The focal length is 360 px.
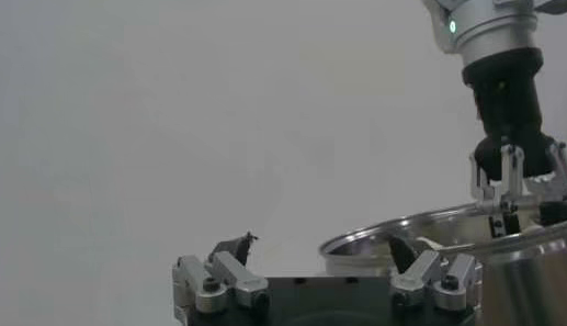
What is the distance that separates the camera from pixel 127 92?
693 millimetres

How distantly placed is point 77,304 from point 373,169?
1.989ft

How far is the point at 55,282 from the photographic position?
66.9 cm

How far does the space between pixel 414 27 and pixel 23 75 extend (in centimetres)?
76.6

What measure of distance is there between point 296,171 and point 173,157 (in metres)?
0.235

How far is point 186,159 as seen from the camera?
2.280 ft

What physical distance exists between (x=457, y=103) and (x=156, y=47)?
62.1 centimetres

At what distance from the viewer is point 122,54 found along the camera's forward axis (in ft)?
2.284

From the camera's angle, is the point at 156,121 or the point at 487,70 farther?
the point at 156,121

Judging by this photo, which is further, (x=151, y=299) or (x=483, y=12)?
(x=151, y=299)

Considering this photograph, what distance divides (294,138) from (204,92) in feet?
0.640

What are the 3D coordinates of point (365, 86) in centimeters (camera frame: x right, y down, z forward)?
(16.8, -15.6, 72.6)

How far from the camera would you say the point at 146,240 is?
2.241 feet

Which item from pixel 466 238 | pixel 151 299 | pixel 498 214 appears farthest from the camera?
pixel 151 299

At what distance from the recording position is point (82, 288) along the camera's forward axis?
2.205 ft

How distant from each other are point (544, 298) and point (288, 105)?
1.783 feet

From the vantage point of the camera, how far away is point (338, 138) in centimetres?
71.6

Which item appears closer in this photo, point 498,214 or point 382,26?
point 498,214

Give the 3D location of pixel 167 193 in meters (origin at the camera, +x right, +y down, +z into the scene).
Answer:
(-0.217, 0.057, 0.690)

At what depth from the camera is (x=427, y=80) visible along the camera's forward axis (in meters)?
0.737

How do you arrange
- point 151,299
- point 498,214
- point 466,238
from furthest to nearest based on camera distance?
point 151,299
point 466,238
point 498,214

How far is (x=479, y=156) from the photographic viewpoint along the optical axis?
28.9cm

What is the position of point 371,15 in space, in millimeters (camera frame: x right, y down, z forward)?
(183, -306, 737)
